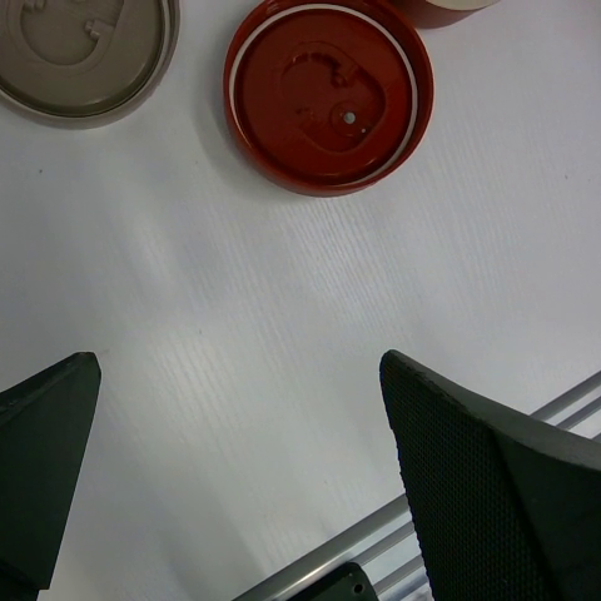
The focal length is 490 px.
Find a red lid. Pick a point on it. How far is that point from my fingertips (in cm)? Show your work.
Where the fingertips would meet: pixel (234, 364), depth ≈ 14.9 cm
Red lid: pixel (329, 82), depth ≈ 27.9 cm
Ahead = object depth − fingertip depth = 27.9 − 14.9 = 13.0 cm
Right of the fingertips ≈ 5.5 cm
Down from the fingertips ≈ -14.5 cm
Straight-line distance = √(ahead² + right² + down²) = √(13.0² + 5.5² + (-14.5)²) = 20.2 cm
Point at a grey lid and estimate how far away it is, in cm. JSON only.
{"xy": [82, 61], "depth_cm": 25.4}
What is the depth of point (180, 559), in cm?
31.5
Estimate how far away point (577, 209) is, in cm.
35.5
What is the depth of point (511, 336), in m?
0.36
